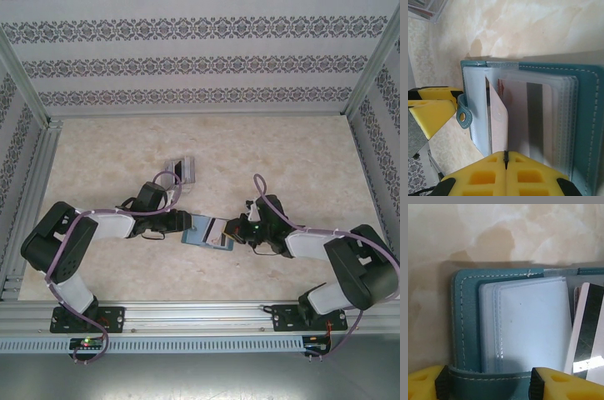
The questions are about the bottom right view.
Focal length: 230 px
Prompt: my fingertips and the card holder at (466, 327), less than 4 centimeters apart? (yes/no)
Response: yes

